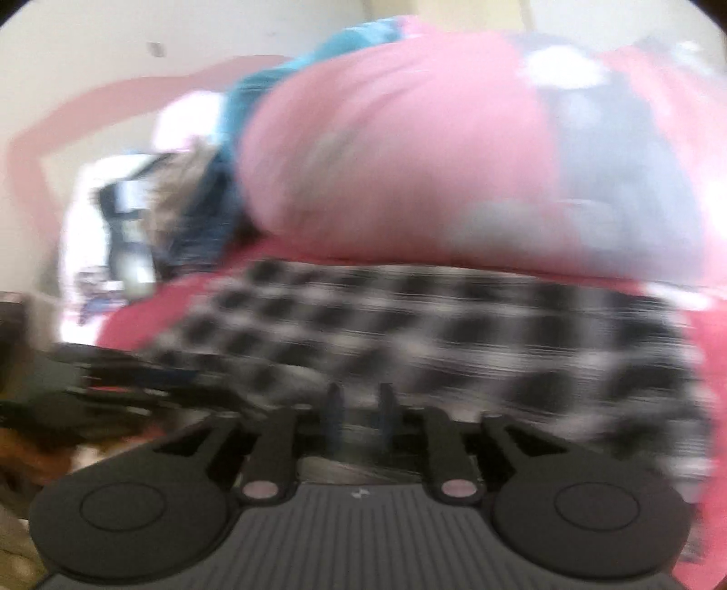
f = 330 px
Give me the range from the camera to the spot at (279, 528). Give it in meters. 0.044 m
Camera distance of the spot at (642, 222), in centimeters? 21.9 cm
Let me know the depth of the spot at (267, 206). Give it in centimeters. 46.3 cm
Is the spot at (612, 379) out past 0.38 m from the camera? no
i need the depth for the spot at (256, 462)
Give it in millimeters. 66 mm
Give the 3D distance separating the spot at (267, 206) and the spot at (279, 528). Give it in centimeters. 47.4 cm
